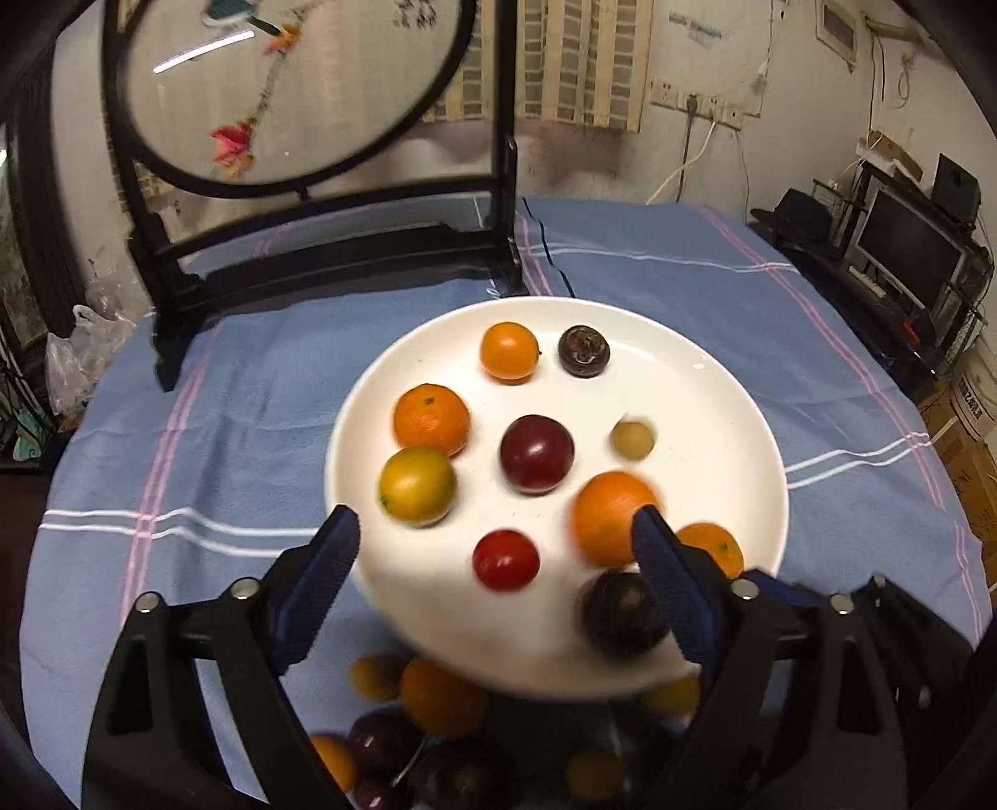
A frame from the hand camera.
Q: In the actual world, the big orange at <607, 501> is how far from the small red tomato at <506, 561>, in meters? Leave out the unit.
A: 0.051
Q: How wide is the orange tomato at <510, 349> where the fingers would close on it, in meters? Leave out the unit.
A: 0.038
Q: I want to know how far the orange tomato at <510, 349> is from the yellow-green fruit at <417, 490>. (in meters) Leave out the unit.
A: 0.111
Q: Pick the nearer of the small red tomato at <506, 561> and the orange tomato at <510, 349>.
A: small red tomato
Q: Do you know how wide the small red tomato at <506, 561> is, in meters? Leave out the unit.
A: 0.028
